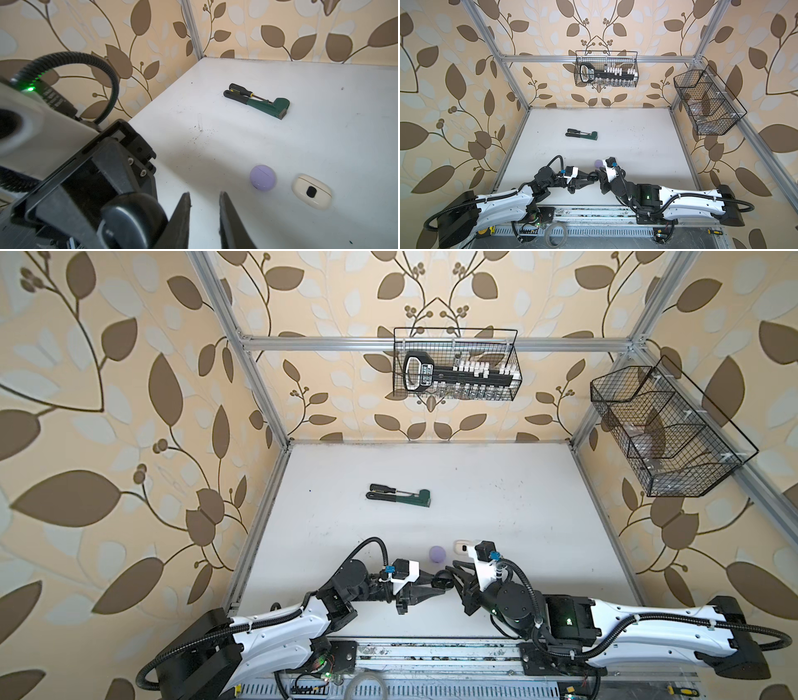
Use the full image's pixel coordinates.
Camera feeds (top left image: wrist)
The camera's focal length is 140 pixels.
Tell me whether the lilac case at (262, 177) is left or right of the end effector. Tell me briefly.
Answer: Should be right.
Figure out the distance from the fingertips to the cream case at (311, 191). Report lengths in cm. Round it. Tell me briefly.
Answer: Something like 25 cm.
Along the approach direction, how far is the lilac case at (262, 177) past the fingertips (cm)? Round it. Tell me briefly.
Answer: About 16 cm, forward only.
